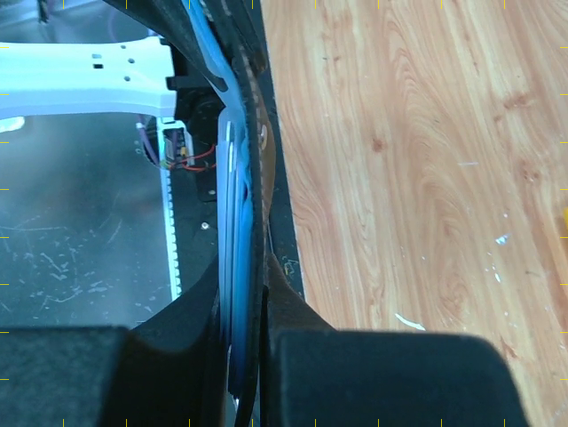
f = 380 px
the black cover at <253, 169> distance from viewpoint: 3.3 inches
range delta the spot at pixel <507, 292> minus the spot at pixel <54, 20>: -5.7 inches
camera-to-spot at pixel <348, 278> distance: 17.4 inches
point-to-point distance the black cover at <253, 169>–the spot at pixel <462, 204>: 16.4 inches
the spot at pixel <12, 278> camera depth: 19.2 inches
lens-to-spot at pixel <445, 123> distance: 18.4 inches
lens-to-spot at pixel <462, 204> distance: 17.5 inches
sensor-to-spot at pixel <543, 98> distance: 18.1 inches
